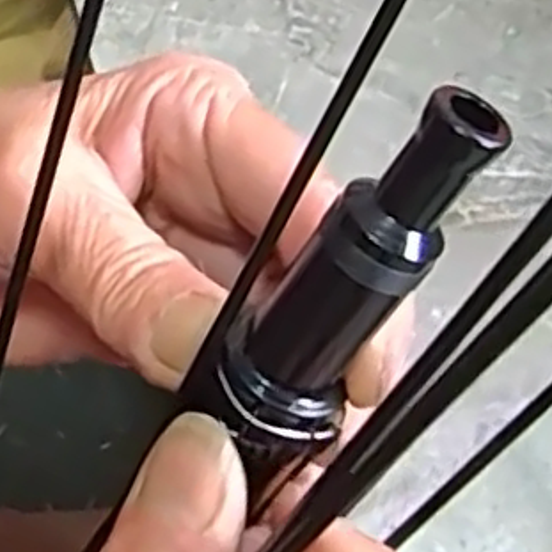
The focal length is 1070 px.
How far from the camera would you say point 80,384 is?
1127 millimetres

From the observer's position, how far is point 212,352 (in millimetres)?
184

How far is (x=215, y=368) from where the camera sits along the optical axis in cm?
18.3

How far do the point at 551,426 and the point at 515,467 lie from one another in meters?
0.014

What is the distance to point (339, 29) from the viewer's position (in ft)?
1.130

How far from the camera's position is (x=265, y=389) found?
7.05 inches

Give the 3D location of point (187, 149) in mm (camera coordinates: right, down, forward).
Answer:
(-19, -26, 223)

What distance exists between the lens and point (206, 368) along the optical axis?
185 mm

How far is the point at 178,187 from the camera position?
9.04 inches

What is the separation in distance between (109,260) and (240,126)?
0.039 metres

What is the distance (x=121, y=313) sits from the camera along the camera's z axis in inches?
8.08

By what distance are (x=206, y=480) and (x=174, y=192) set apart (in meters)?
0.074

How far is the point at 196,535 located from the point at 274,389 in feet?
0.087

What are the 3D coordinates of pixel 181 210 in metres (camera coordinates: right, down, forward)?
(-0.021, -0.014, 0.233)

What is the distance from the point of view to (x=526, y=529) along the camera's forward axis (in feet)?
0.829

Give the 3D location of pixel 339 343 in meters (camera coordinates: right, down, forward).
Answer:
(0.011, 0.011, 0.185)
